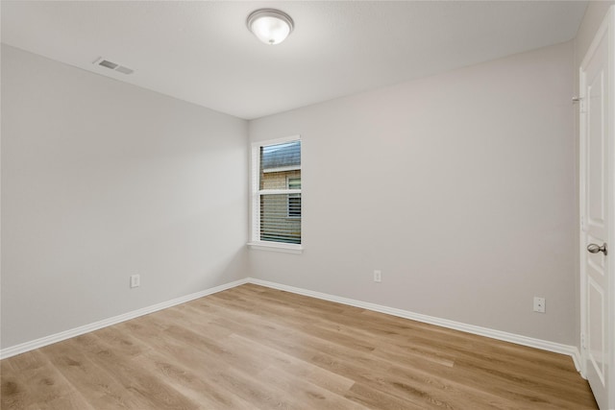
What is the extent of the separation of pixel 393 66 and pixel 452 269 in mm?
2069

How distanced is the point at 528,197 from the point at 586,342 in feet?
3.70

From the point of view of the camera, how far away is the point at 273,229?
4426 millimetres

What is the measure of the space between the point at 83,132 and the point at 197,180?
1321 mm

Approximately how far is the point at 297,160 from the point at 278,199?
0.68 m

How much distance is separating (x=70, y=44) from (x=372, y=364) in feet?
11.6

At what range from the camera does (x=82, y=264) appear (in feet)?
9.11

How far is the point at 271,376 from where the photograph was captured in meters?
2.04

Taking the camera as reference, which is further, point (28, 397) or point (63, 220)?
point (63, 220)

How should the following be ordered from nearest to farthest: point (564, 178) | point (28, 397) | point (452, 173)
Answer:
point (28, 397) < point (564, 178) < point (452, 173)

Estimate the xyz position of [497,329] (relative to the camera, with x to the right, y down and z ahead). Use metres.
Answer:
(1.71, 1.13, 2.58)

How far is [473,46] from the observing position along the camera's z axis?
2.42m

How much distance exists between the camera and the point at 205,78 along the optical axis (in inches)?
119

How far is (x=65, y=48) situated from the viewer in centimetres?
243

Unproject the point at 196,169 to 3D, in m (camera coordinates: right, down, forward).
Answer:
(-1.48, -0.48, 3.83)

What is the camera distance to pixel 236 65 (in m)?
2.77

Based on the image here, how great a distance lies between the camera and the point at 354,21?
83.0 inches

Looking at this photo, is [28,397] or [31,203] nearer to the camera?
[28,397]

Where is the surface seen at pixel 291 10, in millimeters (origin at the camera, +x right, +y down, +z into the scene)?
(-110, -1347, 1979)

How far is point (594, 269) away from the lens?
1751mm

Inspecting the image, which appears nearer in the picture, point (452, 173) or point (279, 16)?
point (279, 16)

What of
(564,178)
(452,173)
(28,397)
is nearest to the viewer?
(28,397)

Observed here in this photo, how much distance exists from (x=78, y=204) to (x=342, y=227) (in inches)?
110
